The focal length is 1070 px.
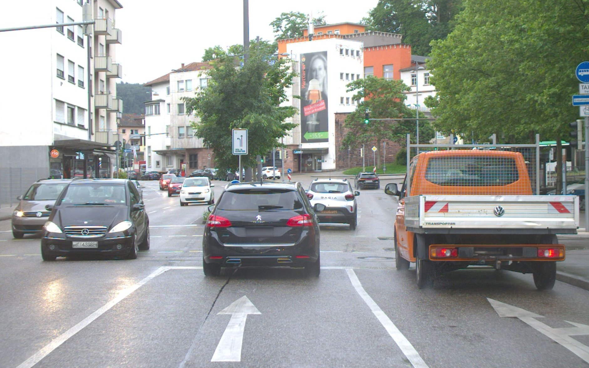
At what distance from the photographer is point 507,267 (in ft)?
47.4

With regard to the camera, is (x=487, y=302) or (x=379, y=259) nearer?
(x=487, y=302)

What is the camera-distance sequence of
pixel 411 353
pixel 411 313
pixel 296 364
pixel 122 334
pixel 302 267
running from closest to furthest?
pixel 296 364 → pixel 411 353 → pixel 122 334 → pixel 411 313 → pixel 302 267

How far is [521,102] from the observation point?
53.3 metres

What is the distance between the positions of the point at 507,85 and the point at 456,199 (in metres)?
39.4

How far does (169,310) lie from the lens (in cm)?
1209

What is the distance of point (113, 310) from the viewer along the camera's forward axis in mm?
12223

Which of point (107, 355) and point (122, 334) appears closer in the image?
point (107, 355)

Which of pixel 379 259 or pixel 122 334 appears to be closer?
pixel 122 334

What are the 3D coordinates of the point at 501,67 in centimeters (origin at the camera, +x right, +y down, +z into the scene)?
(892, -500, 4625)

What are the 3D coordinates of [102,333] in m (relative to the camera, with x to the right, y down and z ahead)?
(-1.85, 1.43, 10.31)

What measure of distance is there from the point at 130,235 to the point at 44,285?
576cm

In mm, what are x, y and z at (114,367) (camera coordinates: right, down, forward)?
(-1413, 1435, 8438)

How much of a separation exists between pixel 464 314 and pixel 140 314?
353 centimetres

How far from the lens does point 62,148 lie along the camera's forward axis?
220 ft

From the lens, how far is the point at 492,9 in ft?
171

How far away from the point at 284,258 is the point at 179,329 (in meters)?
4.73

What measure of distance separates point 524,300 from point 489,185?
2329mm

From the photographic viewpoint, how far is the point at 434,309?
1230cm

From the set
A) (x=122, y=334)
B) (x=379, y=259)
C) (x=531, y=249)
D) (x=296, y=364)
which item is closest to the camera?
(x=296, y=364)

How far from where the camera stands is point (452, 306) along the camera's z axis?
41.8 feet

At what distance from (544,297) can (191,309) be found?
4.45 m

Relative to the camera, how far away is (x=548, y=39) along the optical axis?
36263mm
